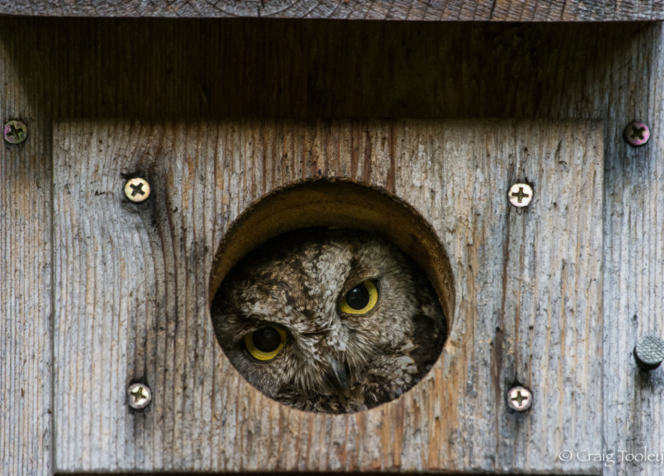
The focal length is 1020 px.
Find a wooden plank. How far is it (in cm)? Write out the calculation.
Pixel: (252, 430)
Endpoints: (57, 299), (599, 290)
Apparent span = √((599 − 57)² + (299 − 290)²) = 542 px
True span ≈ 16.0 cm
Distance from the camera = focal length × true span ÷ apparent span = 1020 × 16.0 ÷ 542 = 30.1 cm
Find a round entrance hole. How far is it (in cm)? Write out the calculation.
Pixel: (332, 295)
Endpoints: (213, 277), (451, 314)
Apparent span = √((451 − 213)² + (314 − 277)²) = 241 px
True span ≈ 8.1 cm
Distance from the camera = focal length × true span ÷ apparent span = 1020 × 8.1 ÷ 241 = 34.3 cm
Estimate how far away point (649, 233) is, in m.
0.320
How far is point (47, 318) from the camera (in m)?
0.315
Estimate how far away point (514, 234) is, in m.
0.303
